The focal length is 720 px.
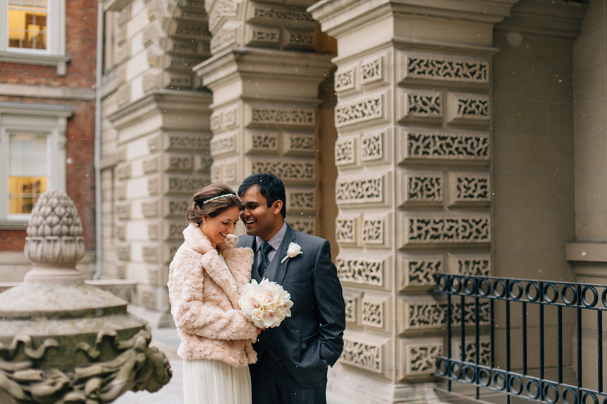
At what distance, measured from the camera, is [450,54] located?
708 cm

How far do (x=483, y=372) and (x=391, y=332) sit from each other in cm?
97

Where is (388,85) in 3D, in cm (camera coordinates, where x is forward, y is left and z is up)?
(691, -81, 112)

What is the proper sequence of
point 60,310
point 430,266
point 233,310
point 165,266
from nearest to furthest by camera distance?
point 60,310
point 233,310
point 430,266
point 165,266

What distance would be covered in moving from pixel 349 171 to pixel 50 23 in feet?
49.4

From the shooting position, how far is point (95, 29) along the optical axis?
20219 millimetres

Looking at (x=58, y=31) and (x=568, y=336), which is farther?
(x=58, y=31)

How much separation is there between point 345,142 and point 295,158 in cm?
261

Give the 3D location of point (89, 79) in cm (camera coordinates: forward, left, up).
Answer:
(2000, 592, 340)

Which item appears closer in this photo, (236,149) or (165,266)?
(236,149)

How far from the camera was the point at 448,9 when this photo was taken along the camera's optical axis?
6.97 m

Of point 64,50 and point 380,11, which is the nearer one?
point 380,11

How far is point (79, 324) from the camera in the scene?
2.93 m

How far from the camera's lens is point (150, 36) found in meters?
13.6

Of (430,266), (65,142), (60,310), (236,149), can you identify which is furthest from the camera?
(65,142)

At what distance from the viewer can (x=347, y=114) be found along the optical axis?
7.52 meters

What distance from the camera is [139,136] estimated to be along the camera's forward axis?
47.1ft

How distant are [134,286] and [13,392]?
476 inches

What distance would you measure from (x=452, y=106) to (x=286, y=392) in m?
3.99

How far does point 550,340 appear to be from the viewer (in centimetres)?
755

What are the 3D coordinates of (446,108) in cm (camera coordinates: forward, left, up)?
(706, -139, 92)

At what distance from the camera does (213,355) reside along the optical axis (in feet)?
11.9

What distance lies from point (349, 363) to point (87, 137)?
47.5ft
